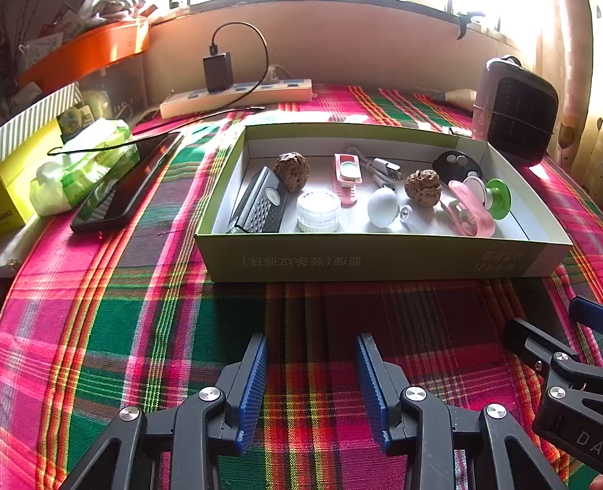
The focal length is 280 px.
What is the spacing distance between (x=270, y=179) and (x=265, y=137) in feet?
0.26

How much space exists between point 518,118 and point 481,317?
0.27 metres

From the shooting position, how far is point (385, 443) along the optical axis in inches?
2.31

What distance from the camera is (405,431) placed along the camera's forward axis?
6.0 cm

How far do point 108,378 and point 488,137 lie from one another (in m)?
0.42

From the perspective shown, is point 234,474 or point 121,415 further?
point 234,474

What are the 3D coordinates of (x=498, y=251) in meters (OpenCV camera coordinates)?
(0.110, 0.001, 0.126)

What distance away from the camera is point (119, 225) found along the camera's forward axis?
18.9cm

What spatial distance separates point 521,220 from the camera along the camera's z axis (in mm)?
180

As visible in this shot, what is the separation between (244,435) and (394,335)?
0.290 feet

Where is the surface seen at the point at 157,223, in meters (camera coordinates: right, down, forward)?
(-0.111, -0.018, 0.191)

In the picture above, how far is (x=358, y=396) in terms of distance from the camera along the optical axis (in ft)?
0.35

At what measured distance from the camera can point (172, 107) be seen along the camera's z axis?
1.260 ft

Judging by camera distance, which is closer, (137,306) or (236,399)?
(236,399)

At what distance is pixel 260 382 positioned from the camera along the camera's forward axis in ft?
0.32

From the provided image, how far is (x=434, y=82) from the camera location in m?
0.49

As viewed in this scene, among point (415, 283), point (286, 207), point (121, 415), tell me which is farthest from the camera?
point (286, 207)

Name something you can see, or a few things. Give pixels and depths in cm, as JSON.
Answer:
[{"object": "pink clip", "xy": [347, 178], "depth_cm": 18.2}, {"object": "power strip", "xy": [236, 95], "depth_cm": 38.0}, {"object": "dark phone", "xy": [128, 183], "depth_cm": 23.2}, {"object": "white jar", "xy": [318, 212], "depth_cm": 16.2}, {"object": "white knob", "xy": [383, 207], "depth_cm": 16.3}, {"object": "open green cardboard box", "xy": [370, 261], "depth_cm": 13.4}]
